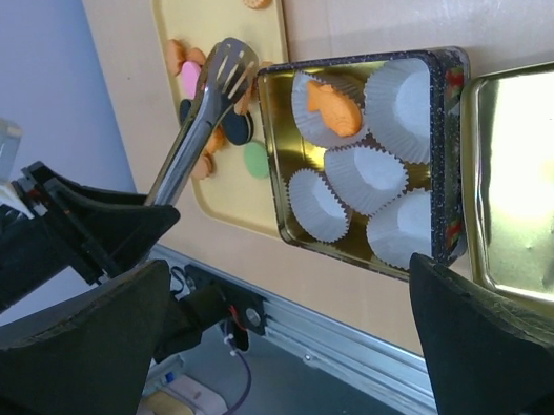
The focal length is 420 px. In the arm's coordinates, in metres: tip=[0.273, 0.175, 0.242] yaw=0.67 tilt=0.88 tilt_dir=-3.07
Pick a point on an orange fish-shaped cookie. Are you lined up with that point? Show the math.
Orange fish-shaped cookie: pixel (341, 113)
Going straight down, the gripper lands at: (513, 148)
Offset right in the image: about -0.132 m
Offset up in the image: about 0.010 m
Image right, in the arm's axes = (cos(yaw), sin(yaw)) = (cos(0.67), sin(0.67)) = (0.784, 0.621)
Image up, in the arm's axes = (-sin(yaw), cos(yaw)) = (-0.621, 0.784)
Move = offset right * image right + offset up * image up = -0.132 * (0.784, 0.621) + 0.010 * (-0.621, 0.784) = (-0.110, -0.074) m
Goal = tip + move = (0.273, 0.175) + (-0.110, -0.074) = (0.163, 0.101) m
Length of the move = sqrt((-0.110)^2 + (-0.074)^2) = 0.133 m
Lined up (within 0.02 m)? 0.133 >= 0.02, so no
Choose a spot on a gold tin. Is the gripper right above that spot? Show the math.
Gold tin: pixel (549, 130)
Going straight down, the gripper lands at: (513, 148)
Offset right in the image: about 0.020 m
Offset up in the image: about 0.015 m
Image right, in the arm's axes = (cos(yaw), sin(yaw)) = (cos(0.67), sin(0.67)) = (0.784, 0.621)
Image up, in the arm's axes = (-sin(yaw), cos(yaw)) = (-0.621, 0.784)
Move = offset right * image right + offset up * image up = 0.020 * (0.784, 0.621) + 0.015 * (-0.621, 0.784) = (0.006, 0.024) m
Goal = tip + move = (0.273, 0.175) + (0.006, 0.024) = (0.279, 0.199) m
Length of the move = sqrt(0.006^2 + 0.024^2) = 0.025 m
Lined up (within 0.02 m)? 0.025 >= 0.02, so no
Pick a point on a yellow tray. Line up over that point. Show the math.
Yellow tray: pixel (199, 8)
Going straight down, the gripper lands at: (513, 148)
Offset right in the image: about -0.350 m
Offset up in the image: about 0.098 m
Image right, in the arm's axes = (cos(yaw), sin(yaw)) = (cos(0.67), sin(0.67)) = (0.784, 0.621)
Image up, in the arm's axes = (-sin(yaw), cos(yaw)) = (-0.621, 0.784)
Move = offset right * image right + offset up * image up = -0.350 * (0.784, 0.621) + 0.098 * (-0.621, 0.784) = (-0.335, -0.141) m
Goal = tip + move = (0.273, 0.175) + (-0.335, -0.141) = (-0.062, 0.034) m
Length of the move = sqrt((-0.335)^2 + (-0.141)^2) = 0.363 m
Lined up before moving (within 0.02 m)? 0.363 >= 0.02, so no
